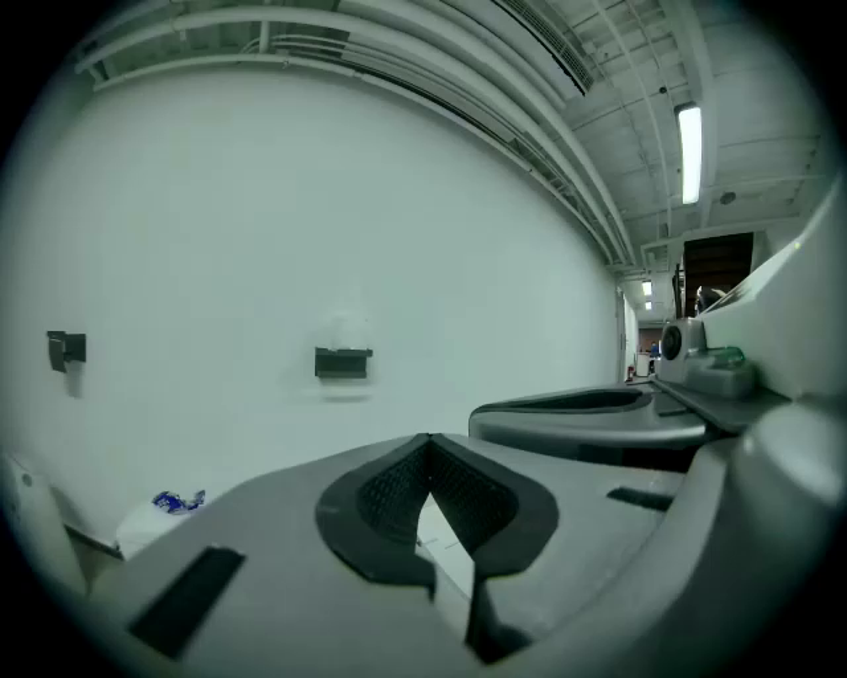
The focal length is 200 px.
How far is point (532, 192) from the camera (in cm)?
131.9
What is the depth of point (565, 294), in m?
1.494
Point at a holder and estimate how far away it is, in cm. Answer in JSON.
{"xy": [342, 362], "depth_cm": 63.4}
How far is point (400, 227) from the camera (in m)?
0.748
